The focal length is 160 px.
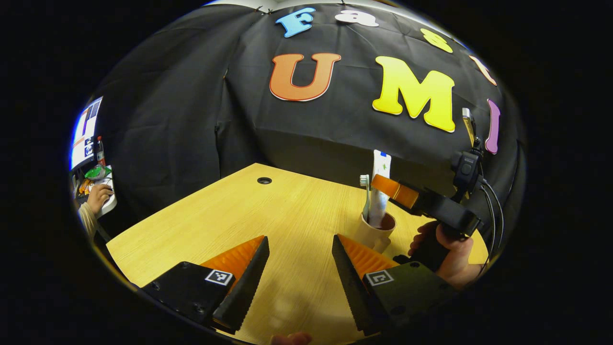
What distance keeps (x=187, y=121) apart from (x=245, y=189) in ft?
1.389

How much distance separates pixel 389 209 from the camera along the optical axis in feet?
1.362

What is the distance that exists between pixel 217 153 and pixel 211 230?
507mm

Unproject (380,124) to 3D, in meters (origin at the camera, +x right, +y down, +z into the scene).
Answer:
(0.258, -0.200, 0.447)

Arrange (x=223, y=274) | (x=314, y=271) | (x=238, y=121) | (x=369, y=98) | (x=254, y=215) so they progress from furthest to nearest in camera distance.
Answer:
(x=238, y=121), (x=369, y=98), (x=254, y=215), (x=314, y=271), (x=223, y=274)

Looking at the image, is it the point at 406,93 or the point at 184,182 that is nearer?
the point at 406,93

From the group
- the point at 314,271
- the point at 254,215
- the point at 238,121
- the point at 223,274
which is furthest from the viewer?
the point at 238,121

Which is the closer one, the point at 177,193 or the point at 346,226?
the point at 346,226

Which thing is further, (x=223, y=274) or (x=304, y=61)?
(x=304, y=61)

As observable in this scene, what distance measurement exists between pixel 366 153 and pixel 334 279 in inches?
17.35

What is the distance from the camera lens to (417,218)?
1.207 feet

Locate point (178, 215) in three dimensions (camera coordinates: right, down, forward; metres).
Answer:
(-0.288, 0.102, 0.250)

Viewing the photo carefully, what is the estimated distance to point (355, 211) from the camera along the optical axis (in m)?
0.398

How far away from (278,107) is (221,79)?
341mm

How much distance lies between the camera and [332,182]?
0.558m

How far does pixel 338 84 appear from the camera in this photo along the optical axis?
0.451 m

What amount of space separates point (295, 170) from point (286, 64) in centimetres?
51.9

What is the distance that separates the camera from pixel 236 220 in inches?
11.75

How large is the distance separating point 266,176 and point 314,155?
19.7 centimetres

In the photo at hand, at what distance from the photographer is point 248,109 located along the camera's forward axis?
55.4 cm

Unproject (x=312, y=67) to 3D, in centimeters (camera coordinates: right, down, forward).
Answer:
(2.9, -47.8, 45.0)

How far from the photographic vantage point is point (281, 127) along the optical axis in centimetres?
55.3

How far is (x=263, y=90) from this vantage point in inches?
20.50
